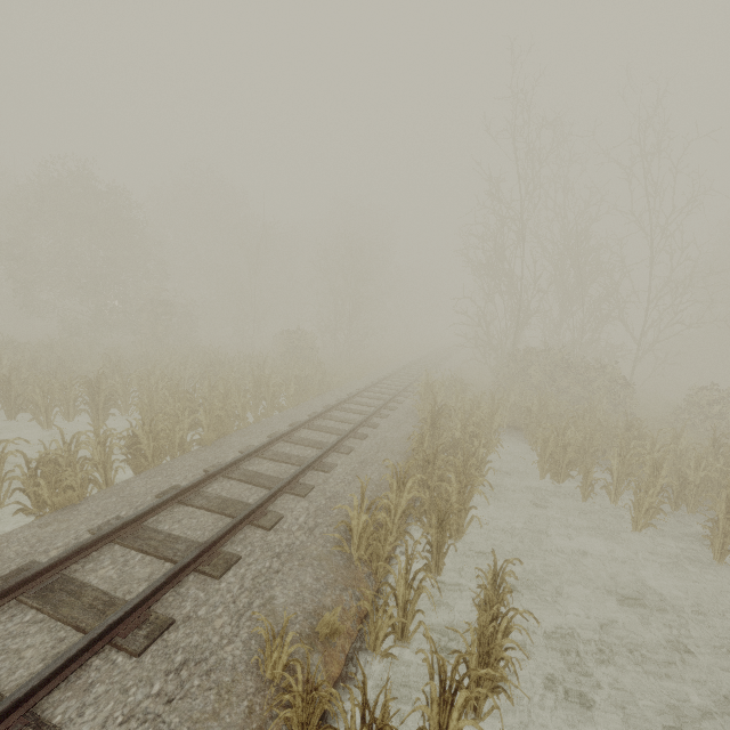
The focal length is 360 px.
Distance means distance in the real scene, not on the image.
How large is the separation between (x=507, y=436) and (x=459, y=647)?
10.1 m

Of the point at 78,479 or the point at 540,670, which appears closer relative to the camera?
the point at 540,670

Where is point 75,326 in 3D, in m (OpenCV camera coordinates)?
(-17.39, -2.30, 21.95)

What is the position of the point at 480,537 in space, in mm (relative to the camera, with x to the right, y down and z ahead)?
(2518, 3758, 7938)

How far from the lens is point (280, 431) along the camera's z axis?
10953 millimetres

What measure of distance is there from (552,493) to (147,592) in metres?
9.68

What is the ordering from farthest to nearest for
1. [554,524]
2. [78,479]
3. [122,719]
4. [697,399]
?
1. [697,399]
2. [554,524]
3. [78,479]
4. [122,719]

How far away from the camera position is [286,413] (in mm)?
13344

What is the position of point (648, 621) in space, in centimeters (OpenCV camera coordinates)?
(467, 421, 601)

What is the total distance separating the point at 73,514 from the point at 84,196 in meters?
23.5

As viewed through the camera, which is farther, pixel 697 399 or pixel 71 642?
pixel 697 399

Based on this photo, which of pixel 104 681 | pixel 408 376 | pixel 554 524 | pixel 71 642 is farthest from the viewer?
pixel 408 376

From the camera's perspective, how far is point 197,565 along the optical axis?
5.16m

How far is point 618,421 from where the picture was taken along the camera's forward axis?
1245cm

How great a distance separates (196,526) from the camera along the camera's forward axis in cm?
615

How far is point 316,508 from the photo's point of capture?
708 cm

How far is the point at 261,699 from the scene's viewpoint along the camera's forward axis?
373 centimetres

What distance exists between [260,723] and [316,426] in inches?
321

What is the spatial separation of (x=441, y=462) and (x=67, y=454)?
854cm

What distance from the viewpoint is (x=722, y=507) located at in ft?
23.6

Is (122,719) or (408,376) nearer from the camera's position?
(122,719)

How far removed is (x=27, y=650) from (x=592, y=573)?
340 inches
